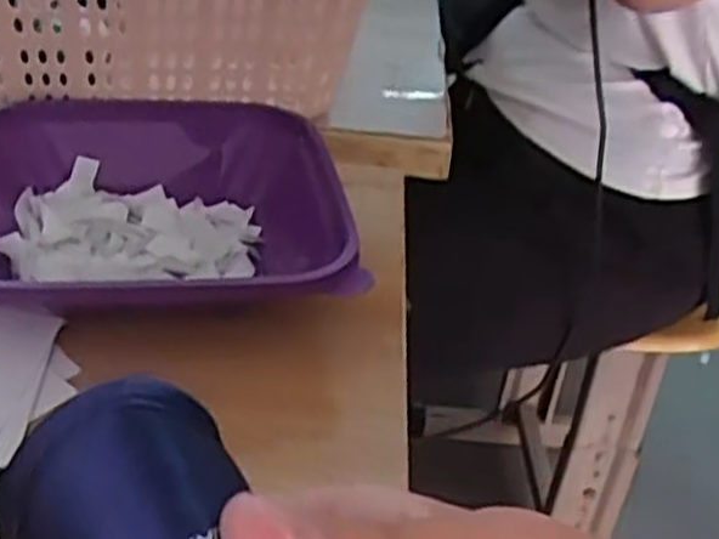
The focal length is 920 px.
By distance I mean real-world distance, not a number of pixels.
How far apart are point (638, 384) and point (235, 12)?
0.660 m

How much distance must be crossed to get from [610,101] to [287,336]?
409 mm

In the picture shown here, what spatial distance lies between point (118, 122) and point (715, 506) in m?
0.984

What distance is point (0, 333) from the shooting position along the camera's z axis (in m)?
0.383

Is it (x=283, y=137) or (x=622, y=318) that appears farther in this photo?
(x=622, y=318)

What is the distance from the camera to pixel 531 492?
4.157 feet

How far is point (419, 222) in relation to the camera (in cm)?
78.5

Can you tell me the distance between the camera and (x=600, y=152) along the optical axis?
75.3 centimetres

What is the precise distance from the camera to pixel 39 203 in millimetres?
449

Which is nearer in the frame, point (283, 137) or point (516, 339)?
point (283, 137)

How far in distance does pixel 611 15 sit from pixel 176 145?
0.919 ft

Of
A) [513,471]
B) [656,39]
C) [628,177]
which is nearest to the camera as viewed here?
[656,39]

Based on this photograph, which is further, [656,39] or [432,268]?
[432,268]

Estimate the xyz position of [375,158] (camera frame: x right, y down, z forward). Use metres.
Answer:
(0.009, -0.063, 0.525)

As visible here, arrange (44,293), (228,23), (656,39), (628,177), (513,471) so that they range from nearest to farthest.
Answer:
(44,293) < (228,23) < (656,39) < (628,177) < (513,471)

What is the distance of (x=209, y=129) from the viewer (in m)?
0.484

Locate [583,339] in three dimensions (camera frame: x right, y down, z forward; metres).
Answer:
(0.196, 0.061, 0.819)

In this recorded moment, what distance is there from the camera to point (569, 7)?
2.313 ft

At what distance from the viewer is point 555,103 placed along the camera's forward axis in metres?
0.745

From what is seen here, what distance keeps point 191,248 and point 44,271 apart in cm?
6.7

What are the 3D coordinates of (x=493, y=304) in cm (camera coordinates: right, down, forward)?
(11.5, 3.0, 80.2)

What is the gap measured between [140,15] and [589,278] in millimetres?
484

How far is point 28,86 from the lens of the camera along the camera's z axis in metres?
0.479
